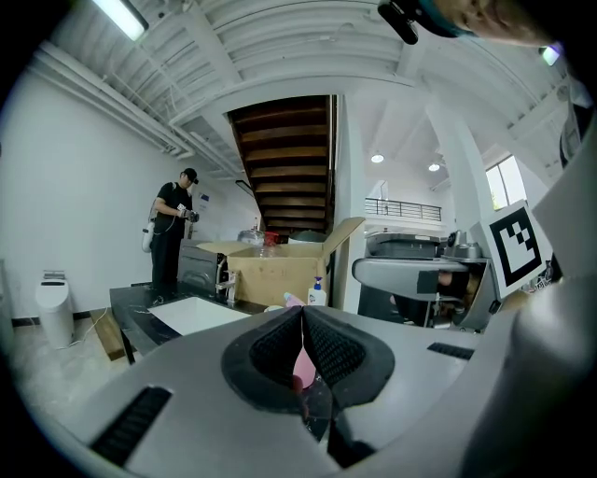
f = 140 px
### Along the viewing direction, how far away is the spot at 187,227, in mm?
approx. 2269mm

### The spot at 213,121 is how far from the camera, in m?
approx. 1.28m

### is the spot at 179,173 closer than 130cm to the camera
no

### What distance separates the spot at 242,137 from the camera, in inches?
approx. 63in

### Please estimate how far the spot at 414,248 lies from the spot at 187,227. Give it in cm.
approx. 329cm

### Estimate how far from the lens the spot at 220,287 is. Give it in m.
approx. 0.57m

